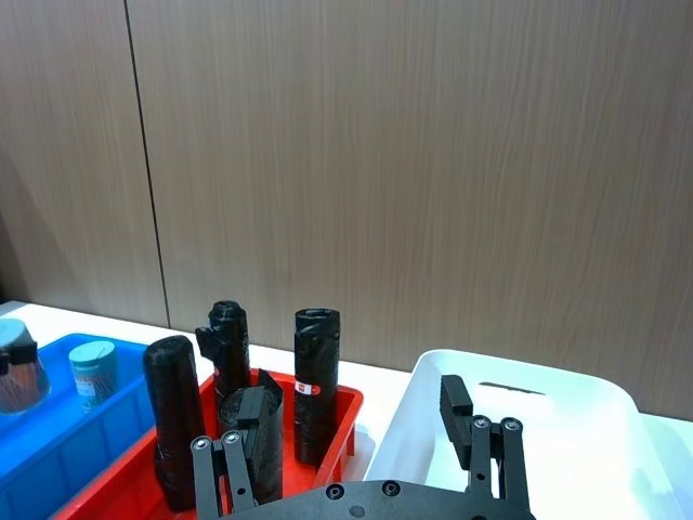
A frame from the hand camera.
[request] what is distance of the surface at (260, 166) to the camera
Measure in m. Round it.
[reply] I'd say 0.61m.
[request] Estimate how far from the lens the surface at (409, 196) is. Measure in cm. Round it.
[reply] It's roughly 55cm from the lens.
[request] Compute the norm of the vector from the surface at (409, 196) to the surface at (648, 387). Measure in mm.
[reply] I'd say 384mm.
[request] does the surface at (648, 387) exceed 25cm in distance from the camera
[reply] Yes.
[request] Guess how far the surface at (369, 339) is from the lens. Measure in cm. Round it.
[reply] 63cm, roughly.
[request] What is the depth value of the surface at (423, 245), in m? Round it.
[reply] Maybe 0.57m.
